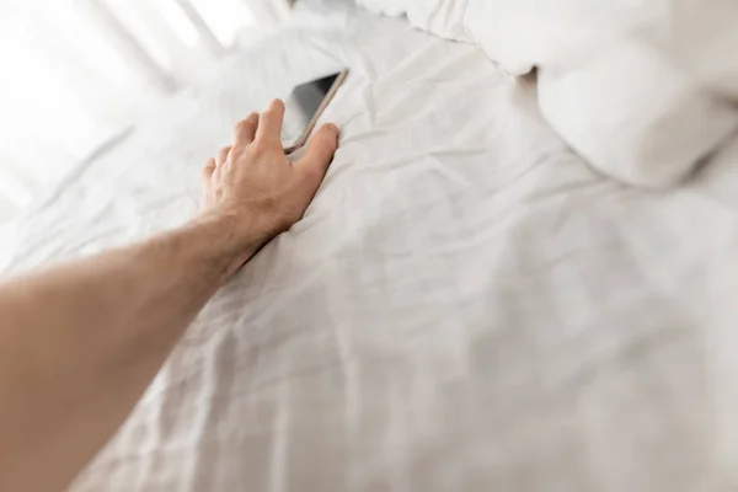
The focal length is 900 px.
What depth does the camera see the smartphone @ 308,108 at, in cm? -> 105.0 centimeters
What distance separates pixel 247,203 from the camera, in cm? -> 86.3 centimeters
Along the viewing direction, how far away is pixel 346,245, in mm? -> 761 millimeters
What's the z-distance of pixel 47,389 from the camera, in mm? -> 651 millimeters
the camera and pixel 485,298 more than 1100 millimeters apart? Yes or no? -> no
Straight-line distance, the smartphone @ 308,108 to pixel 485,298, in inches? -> 18.0 inches
